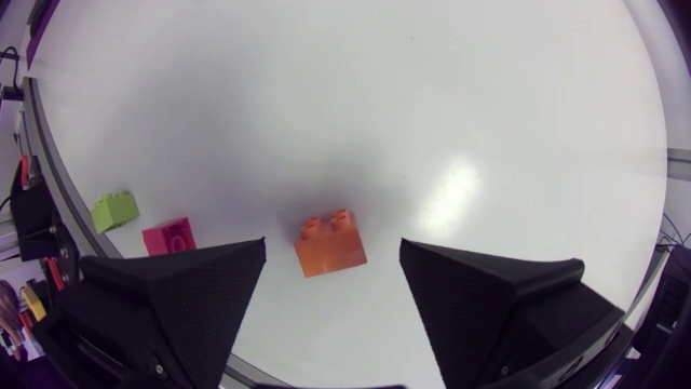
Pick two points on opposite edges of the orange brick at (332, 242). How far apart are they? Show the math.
Real size ≈ 3.1 cm
Edges: (296, 252), (358, 235)
Size in pixels = √((358 − 296)² + (252 − 235)²) = 64 px
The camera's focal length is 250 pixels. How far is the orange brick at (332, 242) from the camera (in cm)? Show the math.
Depth = focal length × real size / size in pixels = 250 × 3.1 / 64 = 12.1 cm
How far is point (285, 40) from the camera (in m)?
0.134
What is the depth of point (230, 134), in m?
0.141
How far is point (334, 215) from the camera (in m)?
0.136
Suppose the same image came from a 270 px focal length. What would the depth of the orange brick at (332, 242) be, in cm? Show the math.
Depth = focal length × real size / size in pixels = 270 × 3.1 / 64 = 13.1 cm
